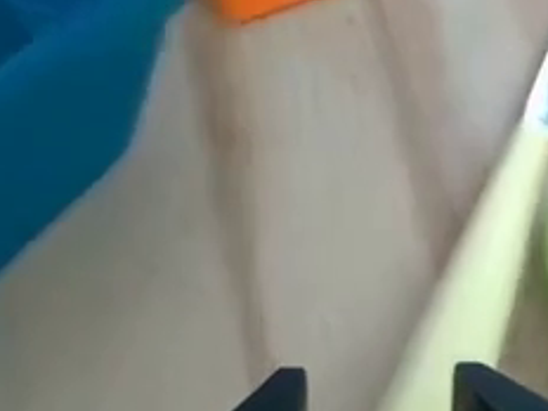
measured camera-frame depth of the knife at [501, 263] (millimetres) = 164
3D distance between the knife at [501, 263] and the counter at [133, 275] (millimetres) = 78
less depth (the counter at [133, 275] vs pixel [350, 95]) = counter at [133, 275]
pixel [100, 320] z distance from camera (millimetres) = 151
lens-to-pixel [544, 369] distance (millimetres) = 163
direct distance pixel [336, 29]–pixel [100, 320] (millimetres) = 95
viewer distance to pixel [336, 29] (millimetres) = 197
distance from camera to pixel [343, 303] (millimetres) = 162
